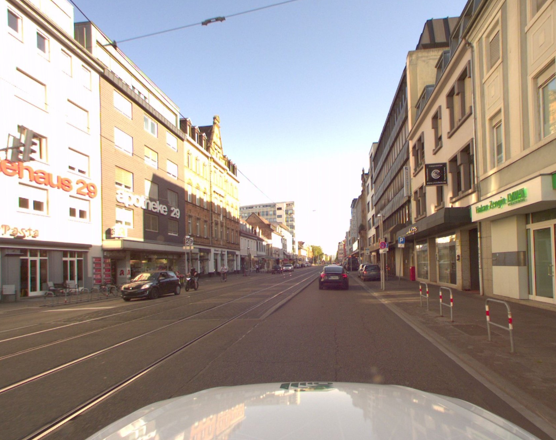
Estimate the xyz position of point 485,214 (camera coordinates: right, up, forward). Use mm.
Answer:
(7551, 197, 11257)

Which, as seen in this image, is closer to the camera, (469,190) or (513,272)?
(513,272)

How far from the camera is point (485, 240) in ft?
41.5

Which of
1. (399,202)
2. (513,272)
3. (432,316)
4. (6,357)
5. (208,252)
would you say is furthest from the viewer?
(208,252)

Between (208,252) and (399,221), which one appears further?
(208,252)

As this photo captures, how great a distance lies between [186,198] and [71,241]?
17.3 meters

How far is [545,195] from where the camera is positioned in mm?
8145

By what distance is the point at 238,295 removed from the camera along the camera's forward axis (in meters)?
16.6

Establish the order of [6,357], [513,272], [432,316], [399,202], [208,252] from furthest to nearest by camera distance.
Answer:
1. [208,252]
2. [399,202]
3. [513,272]
4. [432,316]
5. [6,357]

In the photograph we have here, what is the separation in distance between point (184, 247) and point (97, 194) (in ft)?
35.1

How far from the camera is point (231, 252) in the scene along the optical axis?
52.8 m

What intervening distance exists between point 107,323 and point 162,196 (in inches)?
998

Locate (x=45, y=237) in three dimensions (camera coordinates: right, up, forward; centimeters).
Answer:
(-1359, -115, 2010)

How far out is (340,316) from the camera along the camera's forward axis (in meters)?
9.27

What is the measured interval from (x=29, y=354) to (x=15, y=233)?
1543 centimetres

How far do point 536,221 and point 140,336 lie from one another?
1255 centimetres

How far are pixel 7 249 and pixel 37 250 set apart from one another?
159 cm

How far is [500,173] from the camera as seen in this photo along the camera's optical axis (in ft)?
38.4

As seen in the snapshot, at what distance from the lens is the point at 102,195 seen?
2520 centimetres

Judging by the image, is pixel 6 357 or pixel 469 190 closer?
pixel 6 357

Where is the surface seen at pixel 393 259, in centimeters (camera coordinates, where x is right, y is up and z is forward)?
(1266, -423, 3393)

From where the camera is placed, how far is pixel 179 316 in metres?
9.99

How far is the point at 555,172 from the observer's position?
7.97 metres
